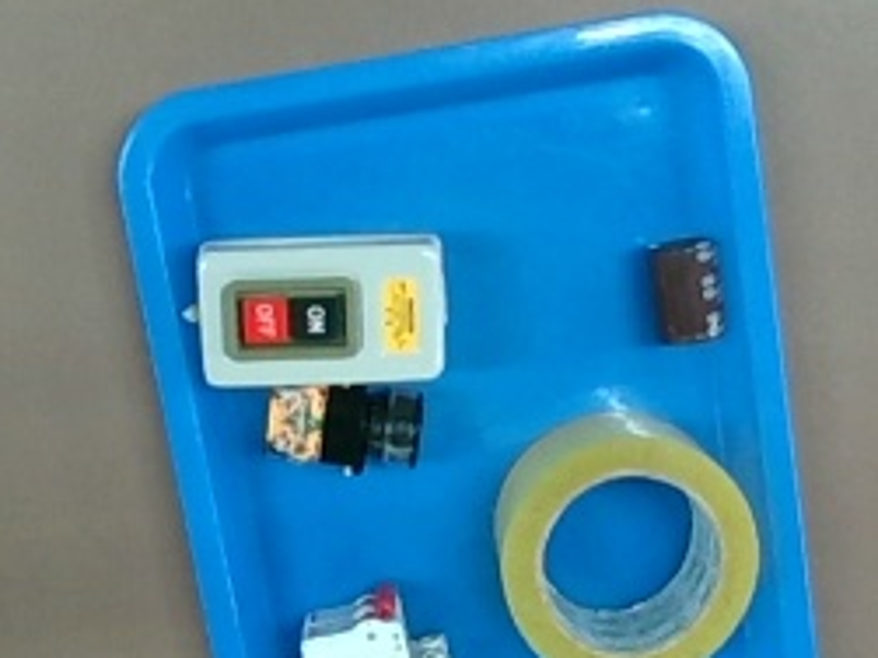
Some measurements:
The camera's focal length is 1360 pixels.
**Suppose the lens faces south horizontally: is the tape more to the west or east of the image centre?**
west

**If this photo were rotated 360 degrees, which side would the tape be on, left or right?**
right

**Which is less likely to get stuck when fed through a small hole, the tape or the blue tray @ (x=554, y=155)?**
the tape

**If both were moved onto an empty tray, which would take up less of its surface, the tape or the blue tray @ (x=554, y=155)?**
the tape

